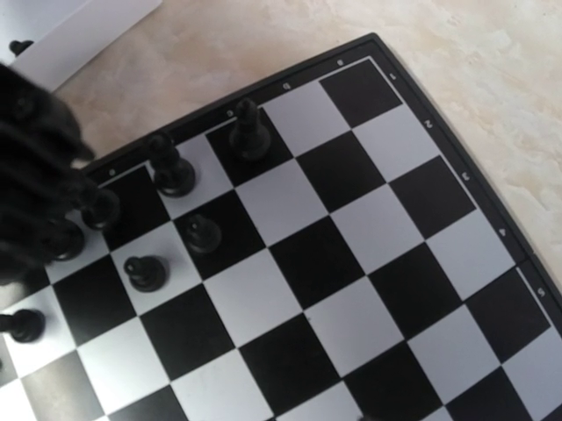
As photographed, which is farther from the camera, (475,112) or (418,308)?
(475,112)

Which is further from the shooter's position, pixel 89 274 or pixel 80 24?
pixel 80 24

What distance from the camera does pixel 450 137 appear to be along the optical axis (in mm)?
211

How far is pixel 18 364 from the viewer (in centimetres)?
17.8

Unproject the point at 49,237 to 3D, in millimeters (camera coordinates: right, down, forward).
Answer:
(-98, 11, 181)

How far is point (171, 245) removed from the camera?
19.5 cm

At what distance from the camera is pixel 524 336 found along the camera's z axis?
0.181m

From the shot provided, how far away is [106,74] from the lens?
24.3 centimetres

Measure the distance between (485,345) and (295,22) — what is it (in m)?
0.201

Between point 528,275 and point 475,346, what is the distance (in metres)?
0.043

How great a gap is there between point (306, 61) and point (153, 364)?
0.537 feet

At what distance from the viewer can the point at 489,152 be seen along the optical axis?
0.744ft

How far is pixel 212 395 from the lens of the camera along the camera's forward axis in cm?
17.5

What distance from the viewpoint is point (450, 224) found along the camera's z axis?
0.648 ft

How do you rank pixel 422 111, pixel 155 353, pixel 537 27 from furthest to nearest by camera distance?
pixel 537 27
pixel 422 111
pixel 155 353

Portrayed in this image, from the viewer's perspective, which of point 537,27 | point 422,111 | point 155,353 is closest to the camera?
point 155,353

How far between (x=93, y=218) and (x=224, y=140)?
2.76 inches

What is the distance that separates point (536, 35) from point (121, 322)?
0.955 feet

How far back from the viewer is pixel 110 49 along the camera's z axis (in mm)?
248

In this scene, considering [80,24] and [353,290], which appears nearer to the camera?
[353,290]

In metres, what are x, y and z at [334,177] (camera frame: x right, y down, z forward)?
(0.026, -0.015, 0.204)

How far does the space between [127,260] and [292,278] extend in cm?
6.9

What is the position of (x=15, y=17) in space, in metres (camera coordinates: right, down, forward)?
(-0.172, -0.127, 0.256)
